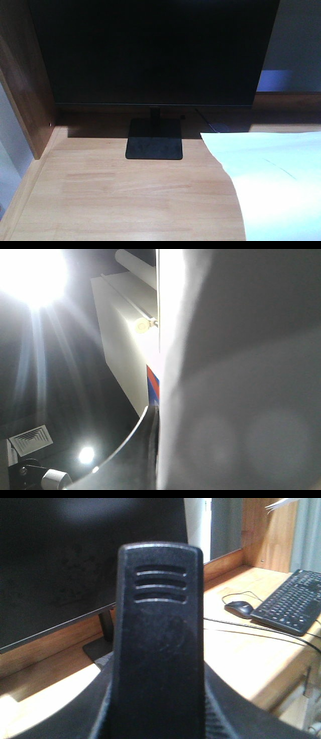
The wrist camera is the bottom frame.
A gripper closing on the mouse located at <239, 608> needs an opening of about 52 mm.
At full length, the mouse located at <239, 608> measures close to 84 mm.
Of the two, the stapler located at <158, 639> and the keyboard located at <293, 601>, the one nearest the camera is the stapler.
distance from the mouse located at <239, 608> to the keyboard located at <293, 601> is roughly 167 mm
